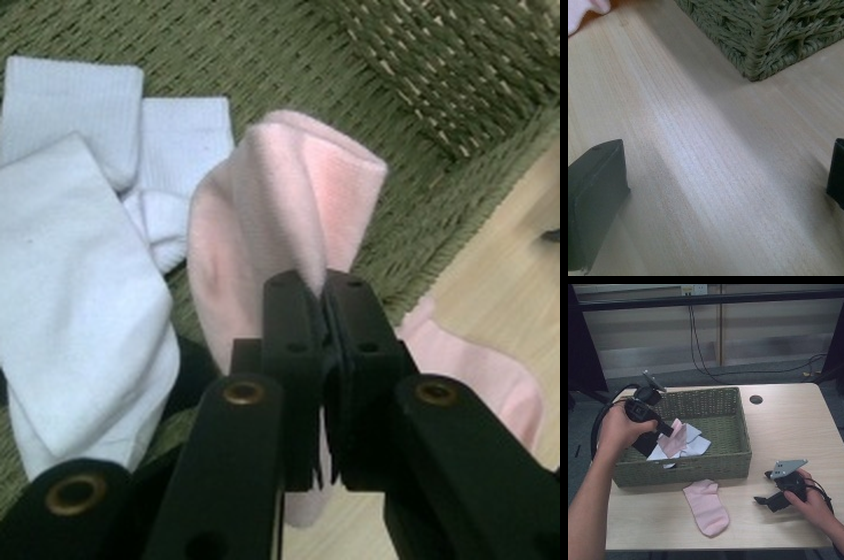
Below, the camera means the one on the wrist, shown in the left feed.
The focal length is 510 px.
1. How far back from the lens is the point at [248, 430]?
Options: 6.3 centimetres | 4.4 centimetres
6.3 centimetres
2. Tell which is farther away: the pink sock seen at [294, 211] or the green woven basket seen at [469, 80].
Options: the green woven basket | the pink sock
the green woven basket
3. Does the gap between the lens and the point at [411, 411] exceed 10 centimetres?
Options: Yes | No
No
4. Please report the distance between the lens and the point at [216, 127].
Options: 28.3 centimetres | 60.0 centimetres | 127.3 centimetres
28.3 centimetres
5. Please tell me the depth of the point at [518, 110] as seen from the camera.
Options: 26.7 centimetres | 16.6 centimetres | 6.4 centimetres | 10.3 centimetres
26.7 centimetres
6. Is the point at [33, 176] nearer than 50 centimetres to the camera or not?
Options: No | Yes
Yes
